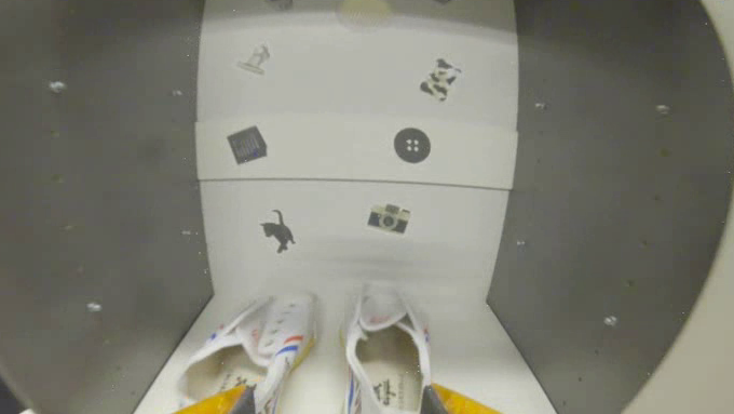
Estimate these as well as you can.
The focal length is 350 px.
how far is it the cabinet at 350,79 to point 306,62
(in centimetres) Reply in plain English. The estimated distance from point 306,62 to the cabinet at 350,79 is 5.1 centimetres.
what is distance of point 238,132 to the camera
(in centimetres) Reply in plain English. Relative to the camera, point 238,132 sits at a depth of 34.1 centimetres.
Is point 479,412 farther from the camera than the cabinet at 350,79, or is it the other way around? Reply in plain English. Of point 479,412 and the cabinet at 350,79, the one farther from the camera is the cabinet at 350,79.
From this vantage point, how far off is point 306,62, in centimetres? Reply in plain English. Relative to the camera, point 306,62 sits at a depth of 33.1 centimetres.
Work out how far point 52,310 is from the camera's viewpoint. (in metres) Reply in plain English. In camera coordinates, point 52,310 has a depth of 0.129 metres.
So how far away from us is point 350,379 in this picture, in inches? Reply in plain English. In camera coordinates, point 350,379 has a depth of 9.3 inches.
